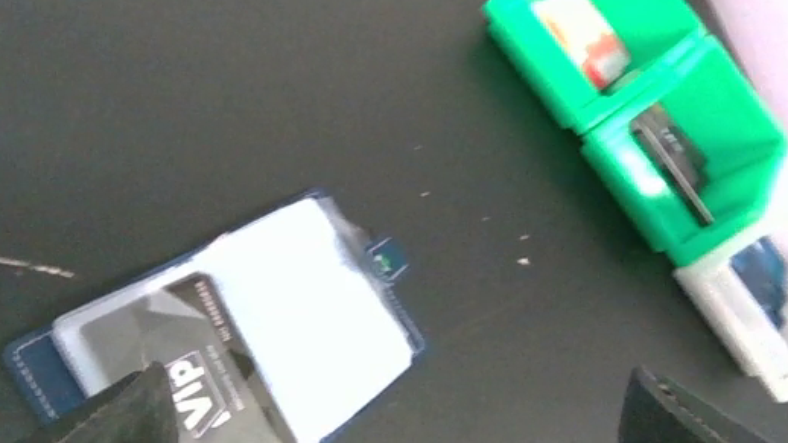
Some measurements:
Query: To center the gripper on the pale scratch at (x=20, y=265), go left or right?
Result: left
Query: How much distance separates the camera from the pale scratch at (x=20, y=265), in centimetres?
Result: 22.4 centimetres
